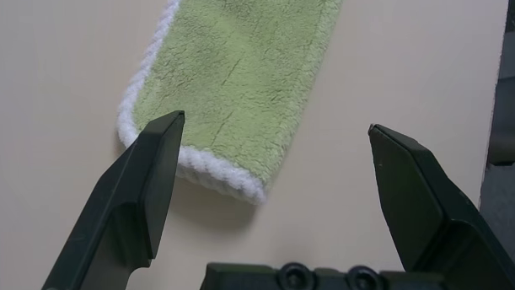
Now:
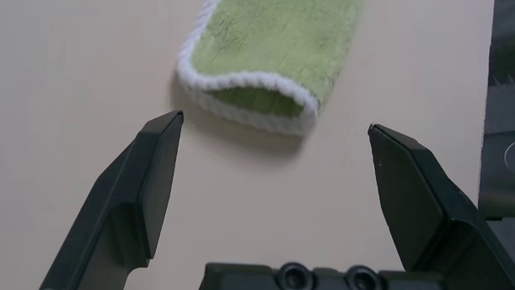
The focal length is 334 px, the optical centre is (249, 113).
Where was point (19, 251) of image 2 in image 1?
out of view
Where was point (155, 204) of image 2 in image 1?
on the gripper
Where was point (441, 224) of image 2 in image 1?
on the gripper
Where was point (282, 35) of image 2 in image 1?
[231, 81]
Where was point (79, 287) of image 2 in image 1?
on the gripper
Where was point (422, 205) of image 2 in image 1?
on the gripper
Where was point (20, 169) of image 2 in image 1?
out of view
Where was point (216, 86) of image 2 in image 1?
hidden
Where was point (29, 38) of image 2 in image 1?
out of view
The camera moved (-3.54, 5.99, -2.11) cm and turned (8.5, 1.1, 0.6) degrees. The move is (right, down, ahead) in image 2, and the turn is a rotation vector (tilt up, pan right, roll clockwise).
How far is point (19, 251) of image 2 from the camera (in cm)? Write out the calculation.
Same point in image 1: out of view, so can't triangulate
Depth by eye ≈ 17.6 cm
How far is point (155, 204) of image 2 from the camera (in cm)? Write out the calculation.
Same point in image 1: it moves with the camera, so can't triangulate
Depth by eye ≈ 9.2 cm
